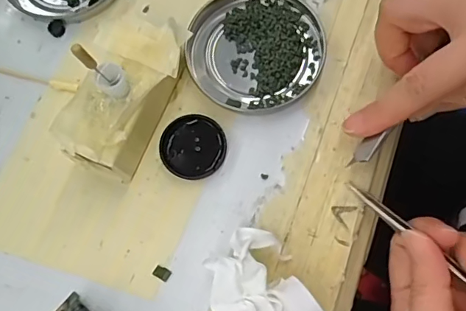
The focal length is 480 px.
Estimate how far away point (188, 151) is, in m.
0.261
